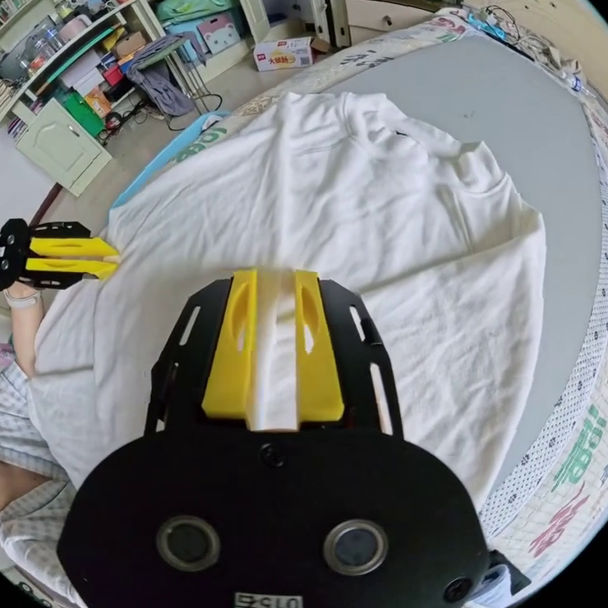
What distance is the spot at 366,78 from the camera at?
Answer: The camera is 26 centimetres from the spot at 366,78.
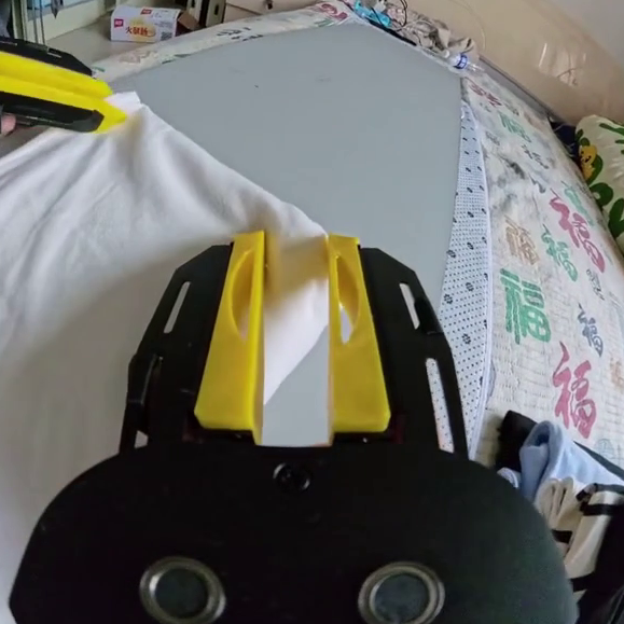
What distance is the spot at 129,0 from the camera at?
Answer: The camera is 106 centimetres from the spot at 129,0.
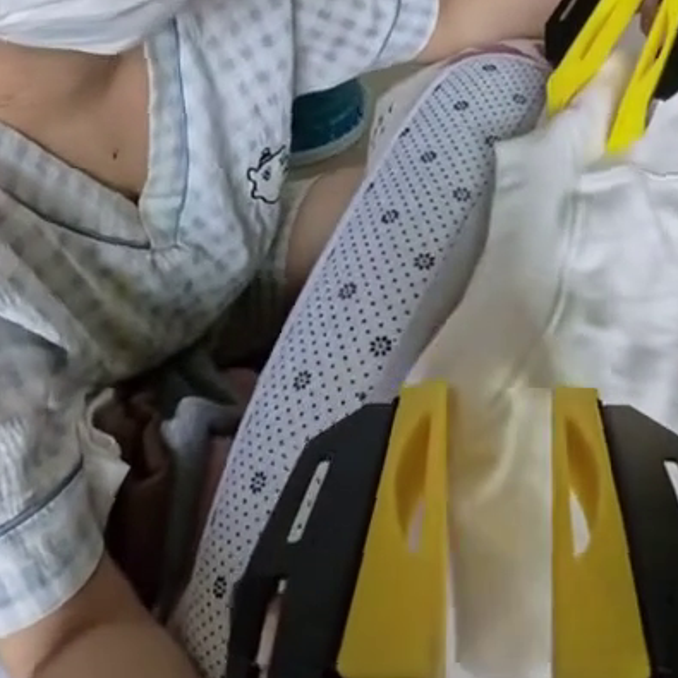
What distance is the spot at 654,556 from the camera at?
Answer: The camera is 6 centimetres from the spot at 654,556.
